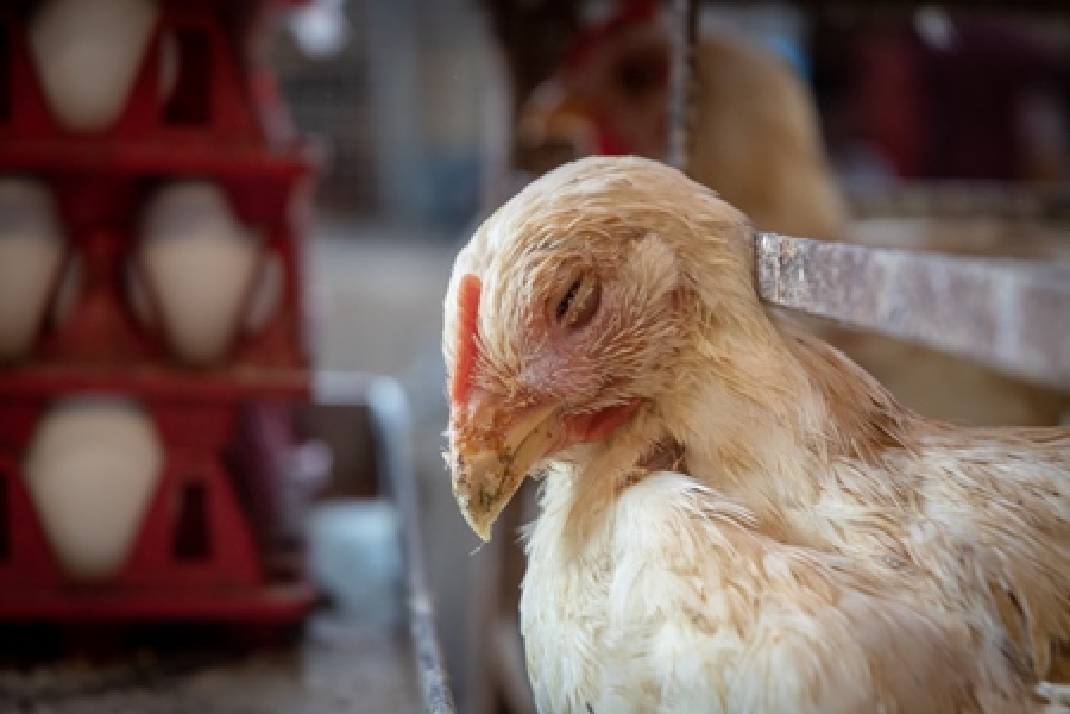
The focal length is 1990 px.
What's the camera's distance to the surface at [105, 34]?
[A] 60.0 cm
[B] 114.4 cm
[A]
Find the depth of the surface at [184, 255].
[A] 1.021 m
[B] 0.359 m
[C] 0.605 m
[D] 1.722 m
[C]
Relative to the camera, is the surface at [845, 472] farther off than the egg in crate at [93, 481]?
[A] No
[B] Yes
[A]
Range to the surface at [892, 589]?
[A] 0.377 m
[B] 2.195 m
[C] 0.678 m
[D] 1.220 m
[A]
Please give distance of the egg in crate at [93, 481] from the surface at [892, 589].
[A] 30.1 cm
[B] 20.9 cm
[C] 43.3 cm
[A]
